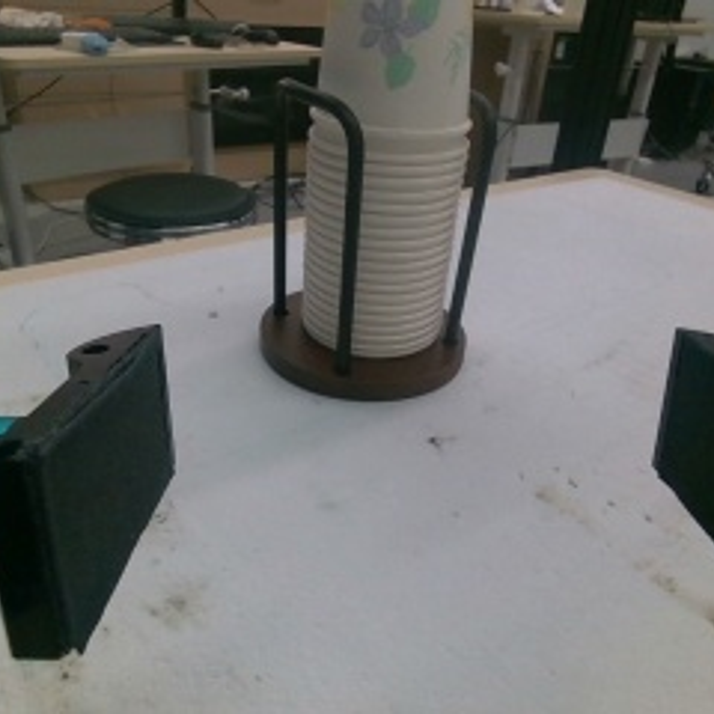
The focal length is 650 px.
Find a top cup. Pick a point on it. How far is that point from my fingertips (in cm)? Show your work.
Where the fingertips would meet: pixel (412, 399), depth ≈ 11.4 cm
Top cup: pixel (394, 69), depth ≈ 24.8 cm
Forward = object depth − fingertip depth = 24.8 − 11.4 = 13.4 cm
Right of the fingertips ≈ 0.5 cm
Down from the fingertips ≈ -11.8 cm
Total distance = √(forward² + right² + down²) = √(13.4² + 0.5² + (-11.8)²) = 17.9 cm
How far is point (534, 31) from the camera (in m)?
2.111
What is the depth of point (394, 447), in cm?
27.6
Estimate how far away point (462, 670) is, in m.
0.189
